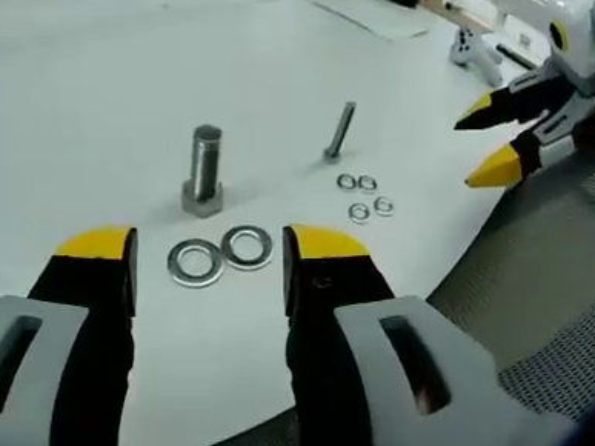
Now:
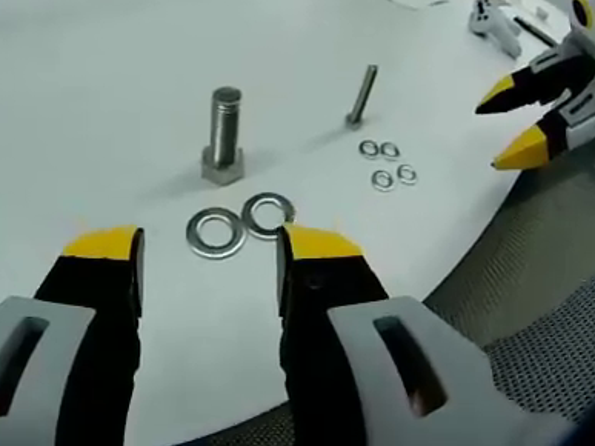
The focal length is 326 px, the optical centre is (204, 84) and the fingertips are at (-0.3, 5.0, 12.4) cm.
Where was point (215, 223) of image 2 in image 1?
[195, 253]
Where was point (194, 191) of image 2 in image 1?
[175, 222]
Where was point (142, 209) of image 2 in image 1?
[130, 222]
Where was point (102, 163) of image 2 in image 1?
[86, 191]
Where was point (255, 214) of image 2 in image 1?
[234, 246]
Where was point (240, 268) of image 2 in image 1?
[220, 296]
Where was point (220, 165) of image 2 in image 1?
[200, 198]
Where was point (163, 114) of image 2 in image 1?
[147, 146]
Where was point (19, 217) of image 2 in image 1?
[4, 238]
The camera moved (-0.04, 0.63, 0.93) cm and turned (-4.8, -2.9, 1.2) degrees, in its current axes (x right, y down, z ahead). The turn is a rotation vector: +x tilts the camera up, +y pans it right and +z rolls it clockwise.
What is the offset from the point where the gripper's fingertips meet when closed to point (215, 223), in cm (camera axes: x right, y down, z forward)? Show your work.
Same point in image 1: (195, 253)
Lens distortion: too large to triangulate
Estimated depth: about 19.4 cm
Right of the camera: about 0.7 cm
Down from the camera: about 8.8 cm
From the fingertips = (right, down, depth) - fingertips = (0.7, 8.8, 19.4) - (-0.3, 5.0, 12.4) = (1.0, 3.8, 7.0) cm
Between the fingers? no
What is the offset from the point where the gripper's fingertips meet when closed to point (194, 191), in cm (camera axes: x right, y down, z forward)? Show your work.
Same point in image 1: (175, 222)
Lens distortion: small
Corrected for the turn = (175, 222) rotated by (4.8, 2.9, -1.2) degrees = (195, 191)
Parallax in x = 195 - 194 = 1 px, too small to triangulate
Estimated depth: about 21.5 cm
Right of the camera: about -0.7 cm
Down from the camera: about 7.3 cm
From the fingertips = (right, down, depth) - fingertips = (-0.7, 7.3, 21.5) - (-0.3, 5.0, 12.4) = (-0.4, 2.3, 9.1) cm
Between the fingers? no
